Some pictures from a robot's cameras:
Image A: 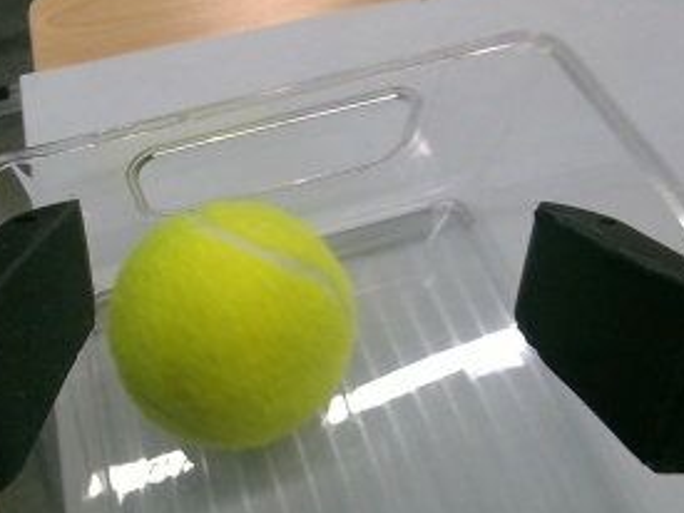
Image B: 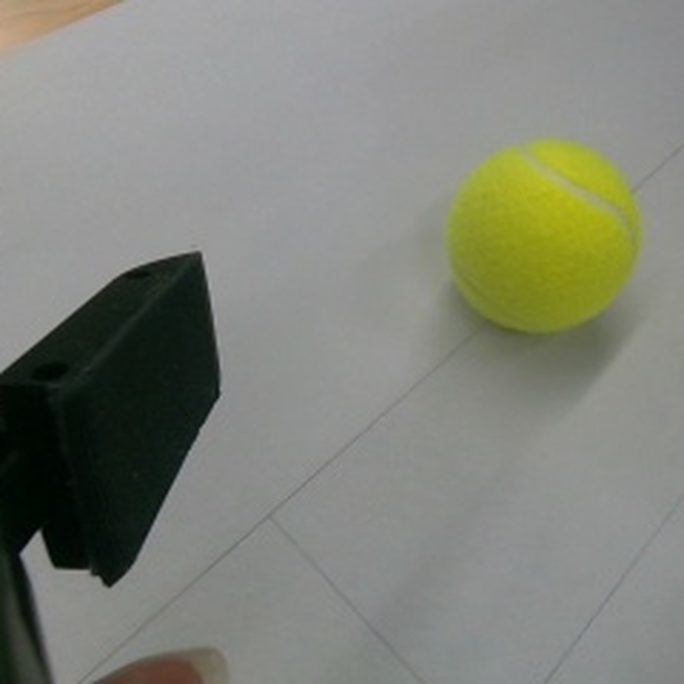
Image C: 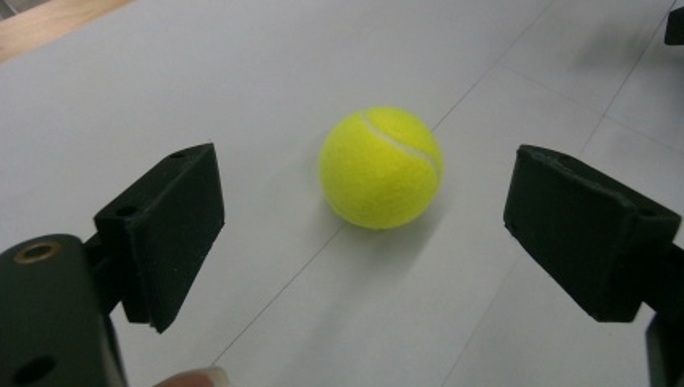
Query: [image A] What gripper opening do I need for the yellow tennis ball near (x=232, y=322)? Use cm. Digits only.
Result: 6.2
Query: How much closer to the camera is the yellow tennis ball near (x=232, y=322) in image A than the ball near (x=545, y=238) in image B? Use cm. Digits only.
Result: 6.7
